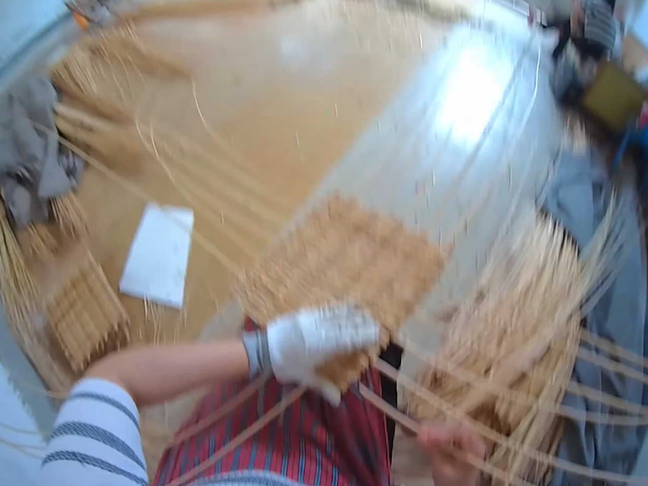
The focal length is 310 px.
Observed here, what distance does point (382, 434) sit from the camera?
403mm

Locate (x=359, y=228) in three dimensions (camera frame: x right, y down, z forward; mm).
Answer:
(63, -26, 549)

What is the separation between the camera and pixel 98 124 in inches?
44.32

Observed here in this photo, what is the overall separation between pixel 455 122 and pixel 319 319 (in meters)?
1.288

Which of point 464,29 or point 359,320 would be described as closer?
point 359,320

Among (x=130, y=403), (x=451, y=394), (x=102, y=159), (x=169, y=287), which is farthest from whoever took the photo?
(x=102, y=159)

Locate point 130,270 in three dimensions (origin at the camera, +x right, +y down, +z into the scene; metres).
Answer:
(-0.695, 0.110, 0.946)

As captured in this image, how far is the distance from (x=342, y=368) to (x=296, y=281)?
0.170 m

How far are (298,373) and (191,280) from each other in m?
0.688

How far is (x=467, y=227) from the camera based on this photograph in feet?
3.472

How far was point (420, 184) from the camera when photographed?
43.65 inches

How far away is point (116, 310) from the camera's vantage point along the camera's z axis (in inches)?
30.94

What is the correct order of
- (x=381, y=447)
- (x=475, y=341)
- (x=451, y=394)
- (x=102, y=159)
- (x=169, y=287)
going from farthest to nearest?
(x=102, y=159) > (x=169, y=287) > (x=475, y=341) > (x=451, y=394) > (x=381, y=447)

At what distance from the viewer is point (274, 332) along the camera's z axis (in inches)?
16.45

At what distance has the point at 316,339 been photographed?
0.391m

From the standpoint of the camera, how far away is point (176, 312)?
89.8 cm

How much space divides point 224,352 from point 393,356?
0.843 ft

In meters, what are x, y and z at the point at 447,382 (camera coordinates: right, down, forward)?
(0.348, 0.402, 0.760)

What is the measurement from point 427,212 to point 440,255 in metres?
0.639

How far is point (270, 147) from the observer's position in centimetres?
116.0

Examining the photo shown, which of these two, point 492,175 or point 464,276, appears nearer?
point 464,276

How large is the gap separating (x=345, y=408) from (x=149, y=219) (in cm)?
98.8

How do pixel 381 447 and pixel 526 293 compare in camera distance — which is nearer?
pixel 381 447
